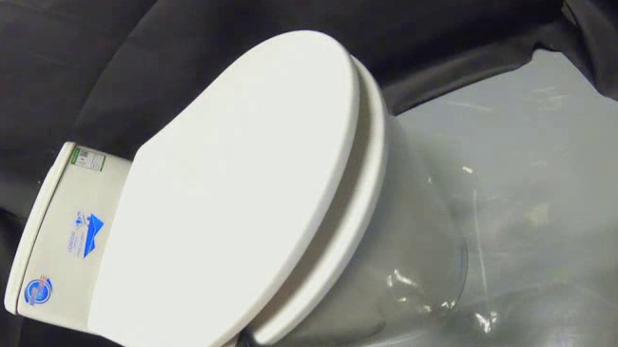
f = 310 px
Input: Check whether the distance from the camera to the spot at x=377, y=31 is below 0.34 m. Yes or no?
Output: No.
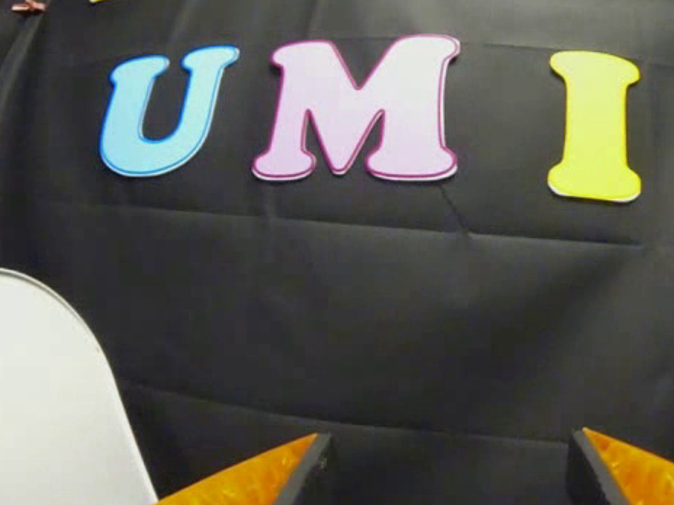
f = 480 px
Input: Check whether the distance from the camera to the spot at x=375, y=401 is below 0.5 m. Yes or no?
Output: No.
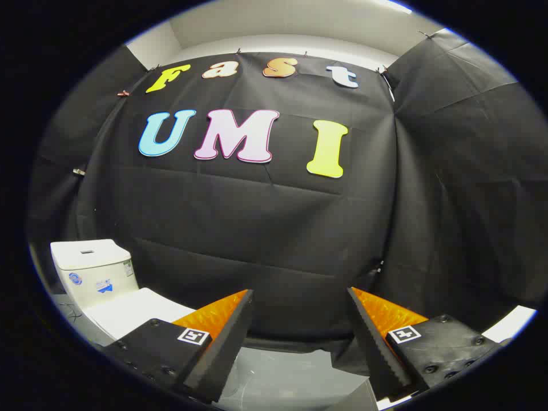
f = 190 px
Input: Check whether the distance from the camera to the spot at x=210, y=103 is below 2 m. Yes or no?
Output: Yes.
